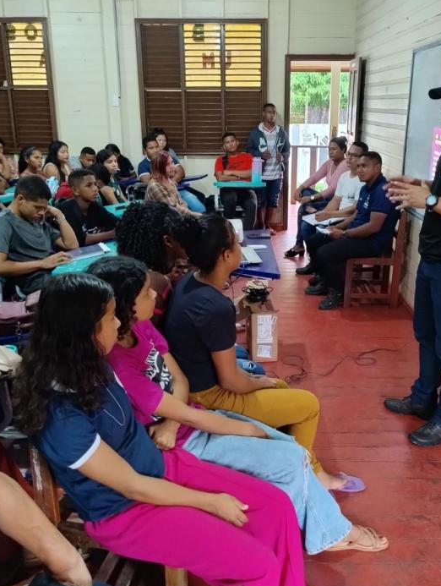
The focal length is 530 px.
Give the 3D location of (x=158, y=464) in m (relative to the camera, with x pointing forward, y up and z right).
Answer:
(1.46, -0.46, -0.17)

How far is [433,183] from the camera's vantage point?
234 centimetres

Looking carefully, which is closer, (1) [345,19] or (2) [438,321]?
(2) [438,321]

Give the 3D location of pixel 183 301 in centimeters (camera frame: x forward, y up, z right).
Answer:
(187, -3, -13)

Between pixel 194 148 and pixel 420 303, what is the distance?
4.85 m

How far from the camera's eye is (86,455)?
125 cm

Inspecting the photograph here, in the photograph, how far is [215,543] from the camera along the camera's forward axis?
4.38ft

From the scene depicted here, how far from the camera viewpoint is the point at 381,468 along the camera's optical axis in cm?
232

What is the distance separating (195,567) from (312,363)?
2.07 metres

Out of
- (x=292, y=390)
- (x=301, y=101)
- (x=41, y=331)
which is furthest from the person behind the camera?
(x=301, y=101)

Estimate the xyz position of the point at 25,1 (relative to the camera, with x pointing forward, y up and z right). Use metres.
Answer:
(6.35, 3.42, -2.27)

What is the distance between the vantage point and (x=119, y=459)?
1.30 meters

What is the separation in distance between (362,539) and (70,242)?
243cm

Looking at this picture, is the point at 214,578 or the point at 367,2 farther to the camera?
the point at 367,2

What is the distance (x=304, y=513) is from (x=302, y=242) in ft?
13.7

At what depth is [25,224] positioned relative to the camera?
3.05 metres

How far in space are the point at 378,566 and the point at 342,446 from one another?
2.23 feet

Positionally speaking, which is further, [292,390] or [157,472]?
[292,390]

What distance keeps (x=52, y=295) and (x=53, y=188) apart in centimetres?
432

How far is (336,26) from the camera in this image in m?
6.18

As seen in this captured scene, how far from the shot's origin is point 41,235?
3.13 metres

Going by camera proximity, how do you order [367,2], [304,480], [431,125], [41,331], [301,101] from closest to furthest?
[41,331], [304,480], [431,125], [367,2], [301,101]

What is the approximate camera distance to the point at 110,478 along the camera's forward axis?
50.5 inches
